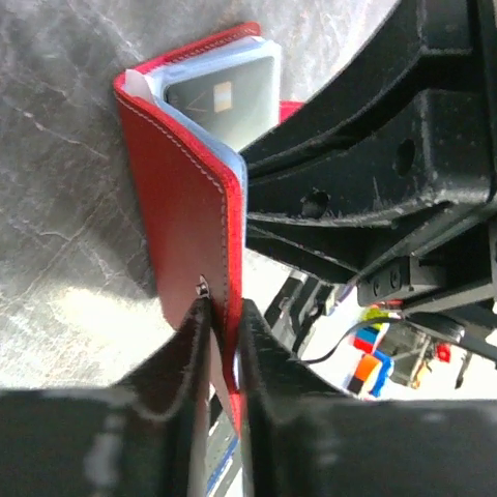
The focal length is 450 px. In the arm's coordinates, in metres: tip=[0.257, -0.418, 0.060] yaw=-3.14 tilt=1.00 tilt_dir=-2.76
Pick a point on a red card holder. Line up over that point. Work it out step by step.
Red card holder: pixel (188, 188)
Spot straight below the gripper: (170, 281)
Error right in the image ≈ -0.011 m (as if seen from straight overhead; perspective puts the point's pixel right of the landing spot)
Error up in the image ≈ 0.045 m
Image right, in the arm's axes = (cos(yaw), sin(yaw)) = (cos(-3.14), sin(-3.14)) = (-1.000, -0.002)
Image up, in the arm's axes = (-sin(yaw), cos(yaw)) = (0.002, -1.000)
Move = error right × image right + error up × image up = -0.011 × (-1.000, -0.002) + 0.045 × (0.002, -1.000) = (0.011, -0.045) m
New position = tip + move = (0.257, -0.418) + (0.011, -0.045) = (0.268, -0.463) m
Distance to move = √(0.011² + (-0.045)²) = 0.046 m
Lined up already (within 0.02 m)? 0.046 ≥ 0.02, so no
